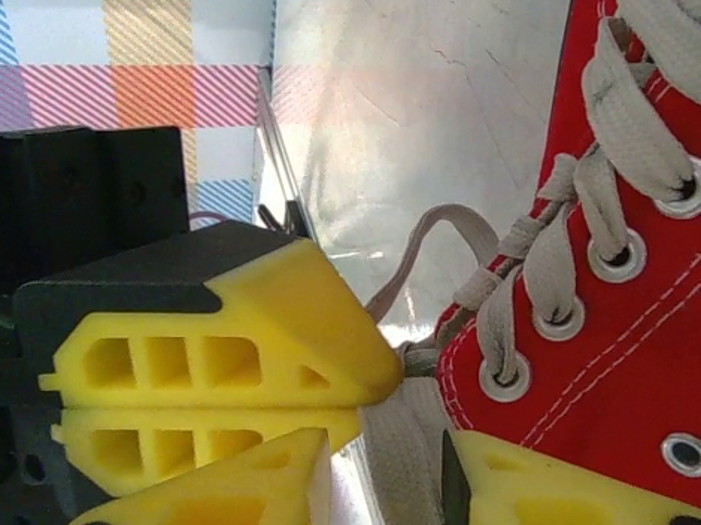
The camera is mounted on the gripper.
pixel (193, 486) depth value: 7.4 centimetres
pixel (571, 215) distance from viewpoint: 9.8 centimetres
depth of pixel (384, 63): 31.2 centimetres
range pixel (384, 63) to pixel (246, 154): 49.7 centimetres
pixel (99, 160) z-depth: 14.7 centimetres
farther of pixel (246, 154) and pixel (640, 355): Pixel (246, 154)
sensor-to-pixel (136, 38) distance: 62.9 centimetres
